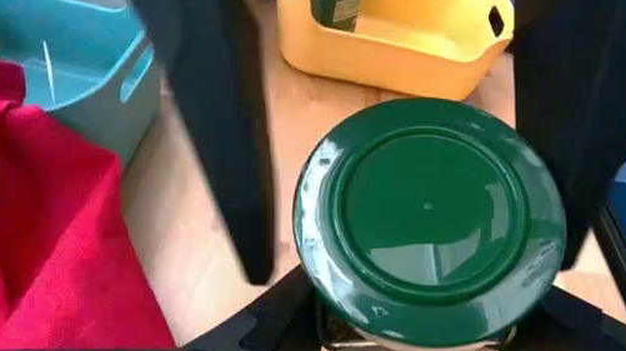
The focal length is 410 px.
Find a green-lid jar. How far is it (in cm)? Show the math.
Pixel: (429, 216)
Endpoints: (300, 259), (560, 198)
Span in the image = √((560 − 300)² + (259 − 198)²) = 267 px
True span ≈ 4.4 cm
Depth = focal length × true span ÷ span in the image = 410 × 4.4 ÷ 267 = 6.8 cm
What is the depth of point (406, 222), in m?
0.065
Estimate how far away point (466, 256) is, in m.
0.062
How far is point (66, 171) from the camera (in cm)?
17.7
